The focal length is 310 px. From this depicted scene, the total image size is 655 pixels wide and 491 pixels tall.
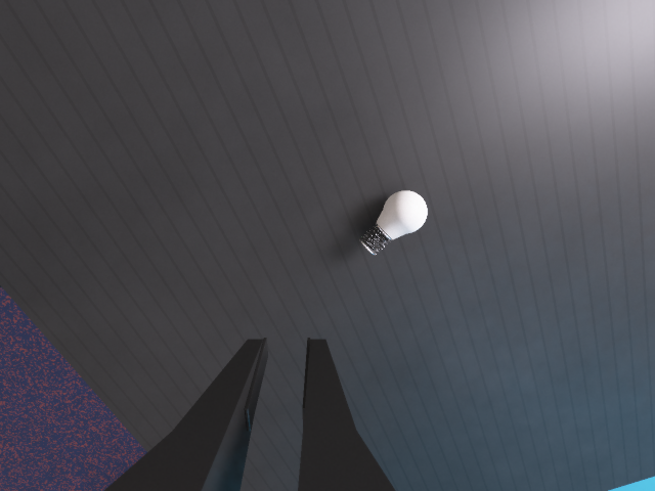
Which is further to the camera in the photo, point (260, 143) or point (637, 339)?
point (637, 339)

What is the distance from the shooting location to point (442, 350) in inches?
10.58

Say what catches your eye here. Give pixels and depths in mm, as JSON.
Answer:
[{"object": "bulb", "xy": [396, 220], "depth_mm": 200}]

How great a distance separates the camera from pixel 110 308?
24.0 centimetres

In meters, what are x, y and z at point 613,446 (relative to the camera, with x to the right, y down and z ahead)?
(0.301, 0.211, 0.321)

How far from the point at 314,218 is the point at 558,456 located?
0.364m

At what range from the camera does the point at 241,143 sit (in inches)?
8.05

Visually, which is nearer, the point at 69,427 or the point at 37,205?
the point at 37,205

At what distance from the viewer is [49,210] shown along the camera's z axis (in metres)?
0.213

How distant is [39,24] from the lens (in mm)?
177

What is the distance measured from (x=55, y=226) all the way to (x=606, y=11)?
0.390 m

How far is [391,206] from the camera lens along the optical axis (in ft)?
0.659

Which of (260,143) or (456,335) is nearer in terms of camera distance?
(260,143)

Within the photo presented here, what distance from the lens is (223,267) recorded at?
233 mm

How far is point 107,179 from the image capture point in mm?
208

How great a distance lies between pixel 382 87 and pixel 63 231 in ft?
0.797

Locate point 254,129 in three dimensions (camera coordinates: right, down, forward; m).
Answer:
(-0.048, -0.077, 0.202)

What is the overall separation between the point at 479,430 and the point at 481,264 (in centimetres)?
18.1
